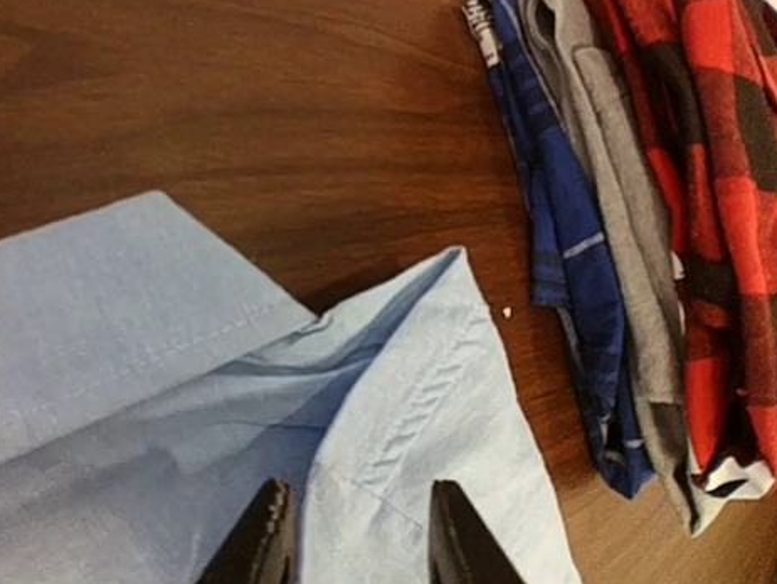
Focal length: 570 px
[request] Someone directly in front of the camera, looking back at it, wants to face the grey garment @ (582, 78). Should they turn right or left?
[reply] left
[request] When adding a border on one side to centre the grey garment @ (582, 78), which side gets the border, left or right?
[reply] right
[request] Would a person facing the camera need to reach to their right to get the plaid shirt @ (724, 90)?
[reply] no
